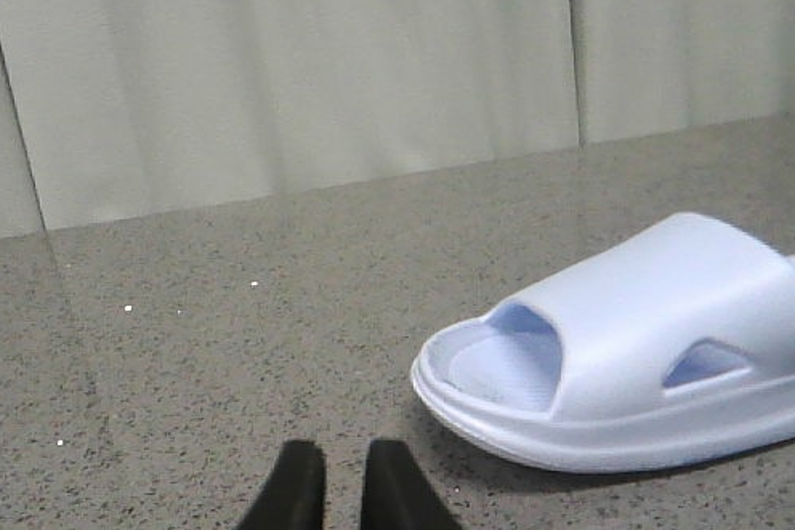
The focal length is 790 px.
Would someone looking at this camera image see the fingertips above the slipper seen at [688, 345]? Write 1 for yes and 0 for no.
0
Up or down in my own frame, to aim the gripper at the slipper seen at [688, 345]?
down
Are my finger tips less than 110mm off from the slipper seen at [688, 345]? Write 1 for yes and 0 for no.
0
